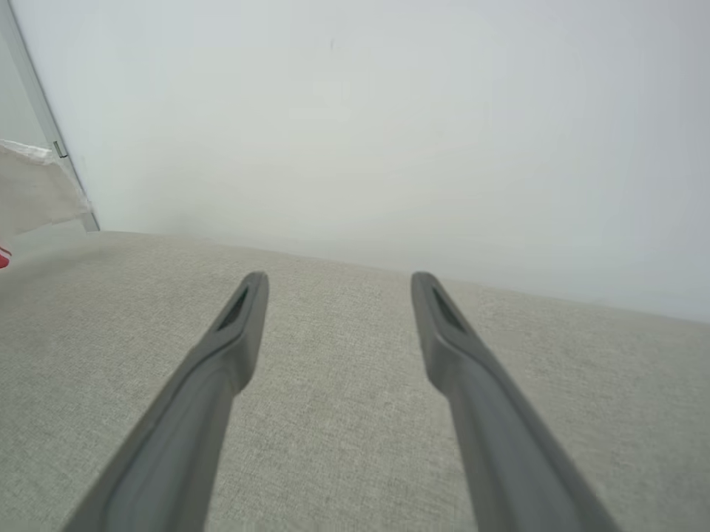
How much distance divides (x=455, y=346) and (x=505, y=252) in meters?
0.502

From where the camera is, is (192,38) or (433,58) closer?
(433,58)

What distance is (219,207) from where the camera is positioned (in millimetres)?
684

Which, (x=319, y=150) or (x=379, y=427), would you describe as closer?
(x=379, y=427)

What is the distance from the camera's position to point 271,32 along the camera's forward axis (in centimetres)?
50.1

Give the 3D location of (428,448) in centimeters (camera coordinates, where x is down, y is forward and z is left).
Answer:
(11.7, 23.3, -4.7)

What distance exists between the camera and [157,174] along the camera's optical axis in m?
0.699

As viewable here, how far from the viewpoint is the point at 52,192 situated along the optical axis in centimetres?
39.9

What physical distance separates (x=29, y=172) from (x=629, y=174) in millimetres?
702

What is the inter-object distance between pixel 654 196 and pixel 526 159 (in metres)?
0.156

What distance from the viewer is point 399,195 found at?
0.552m

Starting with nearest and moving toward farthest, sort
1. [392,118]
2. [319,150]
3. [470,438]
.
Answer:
[470,438] < [392,118] < [319,150]

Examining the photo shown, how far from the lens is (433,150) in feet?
1.665

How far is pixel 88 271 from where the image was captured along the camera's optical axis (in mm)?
446

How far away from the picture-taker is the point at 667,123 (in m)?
0.411

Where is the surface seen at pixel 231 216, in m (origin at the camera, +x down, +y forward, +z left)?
(-0.097, 0.683, 0.238)

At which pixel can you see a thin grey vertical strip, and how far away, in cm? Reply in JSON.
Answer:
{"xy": [48, 125], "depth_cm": 70.7}

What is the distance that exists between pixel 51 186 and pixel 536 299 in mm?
565
